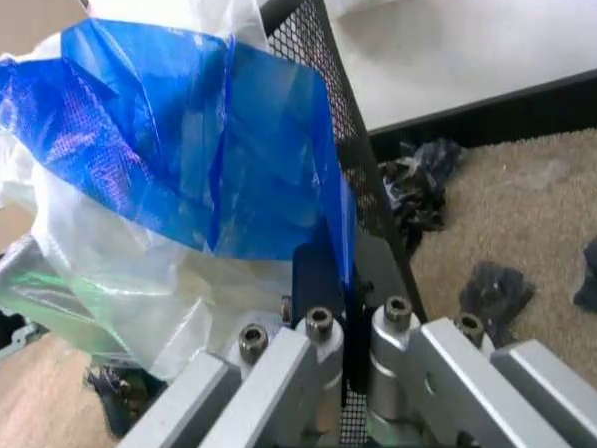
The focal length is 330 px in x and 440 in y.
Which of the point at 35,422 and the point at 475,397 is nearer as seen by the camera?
the point at 475,397

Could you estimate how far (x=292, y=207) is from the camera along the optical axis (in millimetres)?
123

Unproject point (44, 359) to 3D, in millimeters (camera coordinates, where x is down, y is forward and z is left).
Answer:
(334, 1052, 836)

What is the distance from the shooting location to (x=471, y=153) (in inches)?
17.26

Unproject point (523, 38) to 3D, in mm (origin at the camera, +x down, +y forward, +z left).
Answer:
(-152, 350, -245)

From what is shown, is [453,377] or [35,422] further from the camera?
[35,422]

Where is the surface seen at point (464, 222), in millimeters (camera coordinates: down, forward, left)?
(-1, 383, -197)

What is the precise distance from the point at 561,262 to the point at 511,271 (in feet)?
0.130

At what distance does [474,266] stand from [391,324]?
29.9 cm

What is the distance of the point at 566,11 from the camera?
317 mm

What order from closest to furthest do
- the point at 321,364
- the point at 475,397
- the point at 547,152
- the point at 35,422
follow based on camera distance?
the point at 475,397 → the point at 321,364 → the point at 547,152 → the point at 35,422

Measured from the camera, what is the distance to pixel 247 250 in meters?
0.127

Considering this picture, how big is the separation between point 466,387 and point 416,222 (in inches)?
14.63

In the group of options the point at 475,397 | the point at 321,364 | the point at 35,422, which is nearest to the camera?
the point at 475,397

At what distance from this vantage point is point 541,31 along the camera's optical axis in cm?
33.7

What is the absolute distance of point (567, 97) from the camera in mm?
351

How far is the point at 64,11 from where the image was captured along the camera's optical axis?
1.924 m

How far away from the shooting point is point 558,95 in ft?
1.165

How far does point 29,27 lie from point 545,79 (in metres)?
2.438

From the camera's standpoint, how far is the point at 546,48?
34.3 centimetres

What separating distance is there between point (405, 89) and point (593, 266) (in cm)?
28.0

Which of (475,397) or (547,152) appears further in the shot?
(547,152)

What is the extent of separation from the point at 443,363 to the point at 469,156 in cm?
42.7
